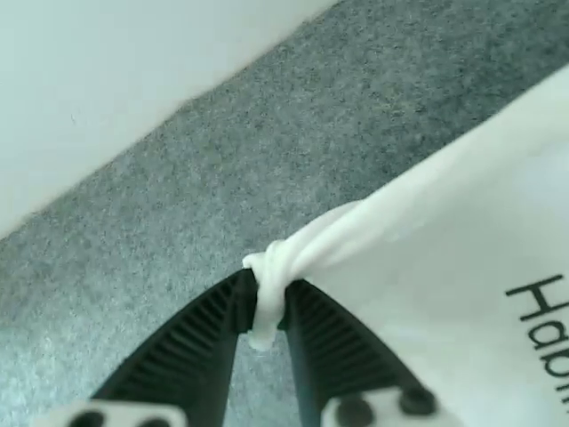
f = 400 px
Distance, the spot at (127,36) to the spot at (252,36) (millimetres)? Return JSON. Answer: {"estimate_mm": 94}
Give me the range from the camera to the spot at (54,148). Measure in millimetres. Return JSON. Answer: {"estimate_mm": 356}
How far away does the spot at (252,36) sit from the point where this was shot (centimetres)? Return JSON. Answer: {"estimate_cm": 32}
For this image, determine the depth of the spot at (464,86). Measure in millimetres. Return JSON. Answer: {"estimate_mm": 242}
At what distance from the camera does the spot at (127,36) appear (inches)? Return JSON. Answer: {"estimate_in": 12}
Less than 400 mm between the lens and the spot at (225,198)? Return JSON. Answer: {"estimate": true}
